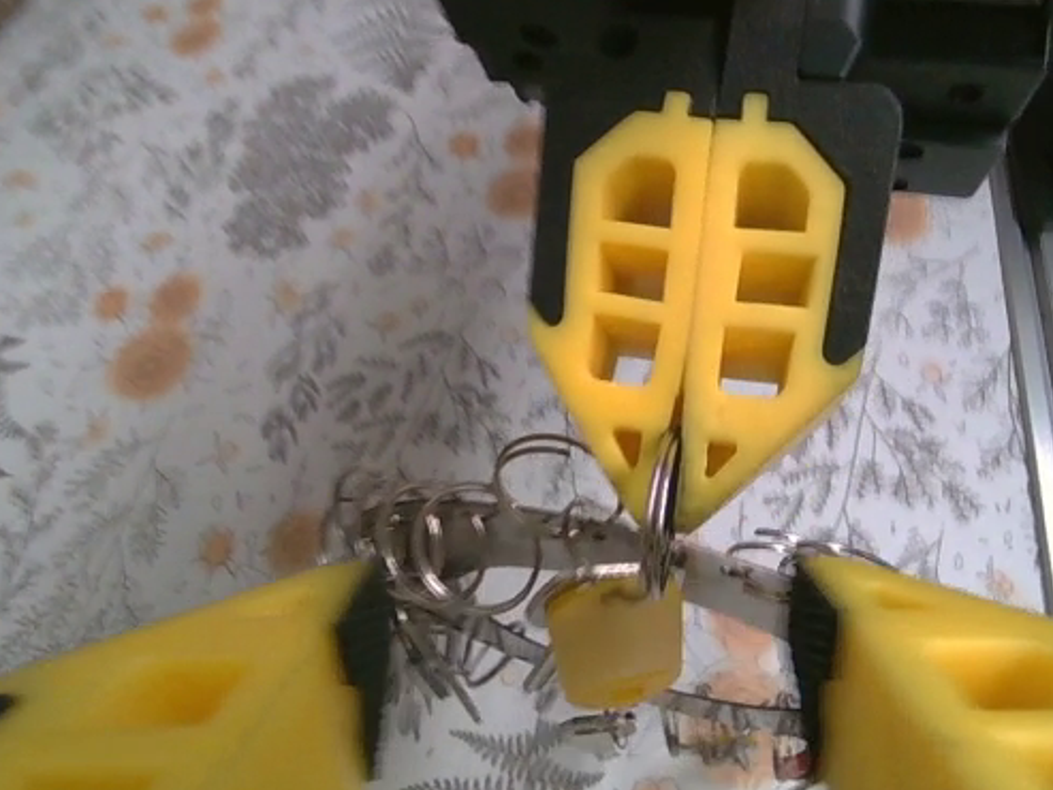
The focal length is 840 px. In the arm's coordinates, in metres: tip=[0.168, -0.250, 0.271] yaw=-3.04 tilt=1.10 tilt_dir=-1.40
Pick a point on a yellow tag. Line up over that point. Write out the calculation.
Yellow tag: pixel (607, 643)
Spot straight below the gripper: (627, 685)
Gap right in the picture ~ -0.002 m
Gap up in the picture ~ 0.005 m
Picture right, in the arm's axes = (cos(yaw), sin(yaw)) = (cos(-3.04), sin(-3.04)) = (-0.995, -0.101)
Picture up, in the arm's axes = (-sin(yaw), cos(yaw)) = (0.101, -0.995)
Move = gap right * picture right + gap up * picture up = -0.002 * (-0.995, -0.101) + 0.005 * (0.101, -0.995) = (0.002, -0.005) m
New position = tip + move = (0.168, -0.250) + (0.002, -0.005) = (0.170, -0.255) m
Length of the move = sqrt(0.002**2 + (-0.005)**2) = 0.005 m
Lined up before the move (within 0.02 m)? 0.005 < 0.02, so yes
